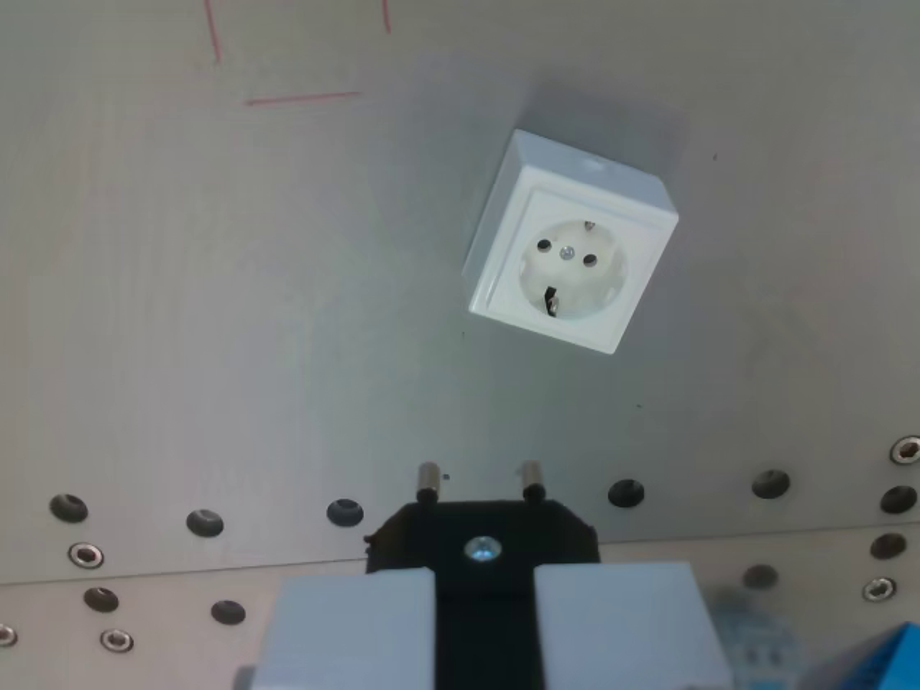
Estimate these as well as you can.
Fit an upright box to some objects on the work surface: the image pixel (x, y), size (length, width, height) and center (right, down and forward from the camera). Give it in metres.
- white power socket: [568, 242], [0.060, 0.060, 0.050], [0.038, -0.042, 0.338] m

